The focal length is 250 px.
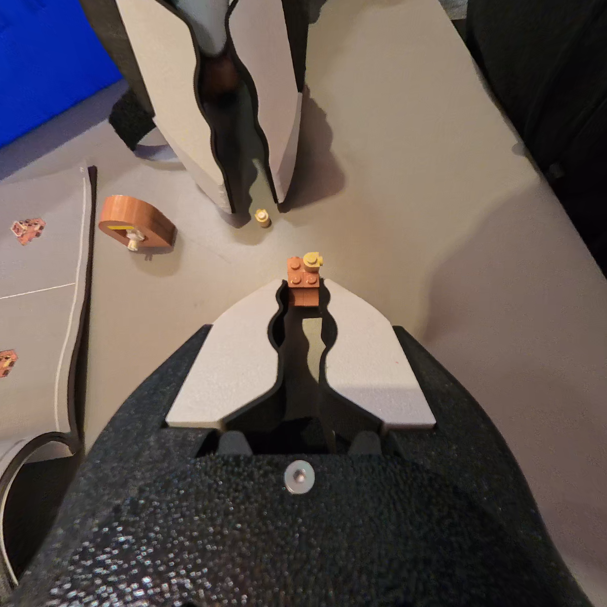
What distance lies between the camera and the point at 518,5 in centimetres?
14.3

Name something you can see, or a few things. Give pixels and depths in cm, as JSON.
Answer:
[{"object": "grey table", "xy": [410, 229], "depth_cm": 15.6}, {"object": "brown rounded block", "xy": [137, 223], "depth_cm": 14.5}, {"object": "instruction booklet", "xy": [39, 279], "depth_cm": 16.9}, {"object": "small brown brick block", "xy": [303, 279], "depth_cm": 12.8}]

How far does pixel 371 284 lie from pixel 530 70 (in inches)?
5.96

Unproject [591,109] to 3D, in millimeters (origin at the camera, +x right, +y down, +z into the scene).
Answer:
(140, -94, 123)

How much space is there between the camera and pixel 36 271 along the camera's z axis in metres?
0.171

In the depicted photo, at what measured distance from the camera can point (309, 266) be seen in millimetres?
124

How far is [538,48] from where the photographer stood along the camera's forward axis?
0.138 metres

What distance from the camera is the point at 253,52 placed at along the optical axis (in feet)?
0.396

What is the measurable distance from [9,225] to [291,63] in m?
0.223

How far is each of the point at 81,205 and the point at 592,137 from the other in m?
0.309

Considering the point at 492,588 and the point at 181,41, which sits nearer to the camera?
the point at 492,588

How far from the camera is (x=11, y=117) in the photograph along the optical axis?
0.640 ft

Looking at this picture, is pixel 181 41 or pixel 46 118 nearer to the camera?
pixel 181 41

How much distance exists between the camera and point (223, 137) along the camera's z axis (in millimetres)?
190

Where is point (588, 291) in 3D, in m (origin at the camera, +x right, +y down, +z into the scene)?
(0.153, -0.007, 0.137)

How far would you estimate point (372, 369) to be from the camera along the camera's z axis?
0.251 ft

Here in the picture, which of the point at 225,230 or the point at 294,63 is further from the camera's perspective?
the point at 225,230

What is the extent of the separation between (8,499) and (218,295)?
0.507 ft
